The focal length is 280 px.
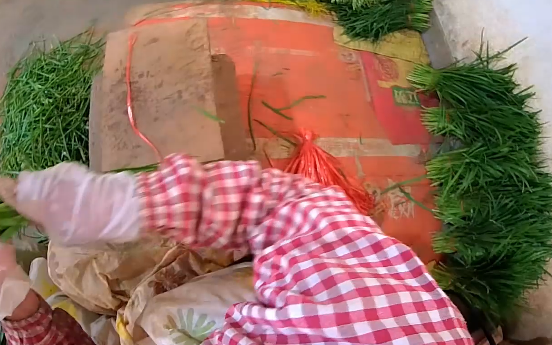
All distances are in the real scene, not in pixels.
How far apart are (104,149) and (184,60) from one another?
0.263m

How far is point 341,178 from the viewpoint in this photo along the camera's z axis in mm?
855

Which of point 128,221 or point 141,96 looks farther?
point 141,96

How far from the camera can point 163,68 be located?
0.552 metres

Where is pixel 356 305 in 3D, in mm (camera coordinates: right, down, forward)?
(43, 73, 134)

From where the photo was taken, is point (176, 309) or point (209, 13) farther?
point (209, 13)

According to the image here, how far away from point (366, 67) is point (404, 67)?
0.729 feet

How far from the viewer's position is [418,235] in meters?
0.940

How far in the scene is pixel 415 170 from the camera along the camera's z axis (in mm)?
977

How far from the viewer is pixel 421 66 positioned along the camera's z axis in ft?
3.240

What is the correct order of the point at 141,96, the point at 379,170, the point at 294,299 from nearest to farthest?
1. the point at 294,299
2. the point at 141,96
3. the point at 379,170

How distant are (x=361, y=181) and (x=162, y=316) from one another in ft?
2.636

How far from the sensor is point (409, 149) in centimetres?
98.5

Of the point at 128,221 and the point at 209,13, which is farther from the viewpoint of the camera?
the point at 209,13

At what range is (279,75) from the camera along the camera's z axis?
0.899 meters

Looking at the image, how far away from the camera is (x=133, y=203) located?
205 mm

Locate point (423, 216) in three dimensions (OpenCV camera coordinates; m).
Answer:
(0.560, 0.173, 0.946)

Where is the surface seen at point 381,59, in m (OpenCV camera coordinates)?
(0.437, -0.473, 1.033)

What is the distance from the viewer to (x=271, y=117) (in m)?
0.874

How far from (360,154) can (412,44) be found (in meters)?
0.685

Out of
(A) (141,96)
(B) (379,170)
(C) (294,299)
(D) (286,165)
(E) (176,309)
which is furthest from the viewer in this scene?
(B) (379,170)

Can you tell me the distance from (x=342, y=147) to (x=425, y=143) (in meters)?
0.399

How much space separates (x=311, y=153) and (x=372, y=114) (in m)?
0.323
